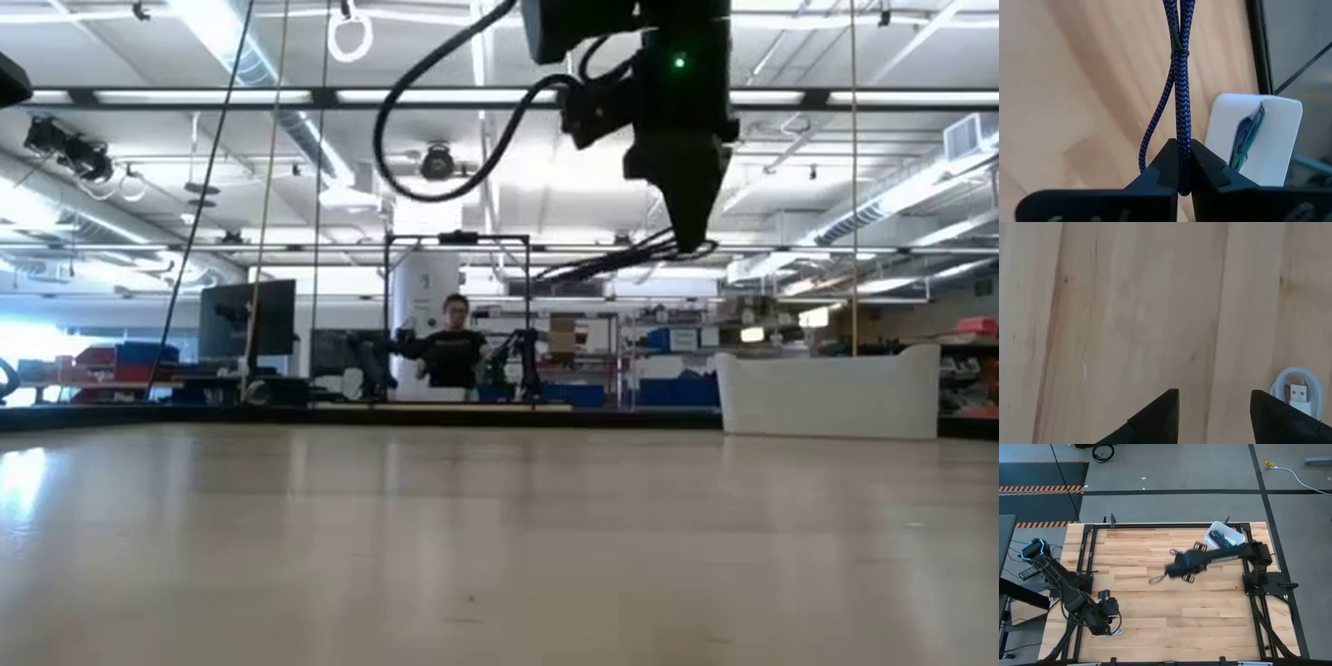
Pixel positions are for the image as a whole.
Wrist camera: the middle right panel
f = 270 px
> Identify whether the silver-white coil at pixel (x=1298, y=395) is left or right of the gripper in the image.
Right, no doubt.
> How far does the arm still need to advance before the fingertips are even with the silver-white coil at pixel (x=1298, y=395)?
I'd say 0.085 meters.
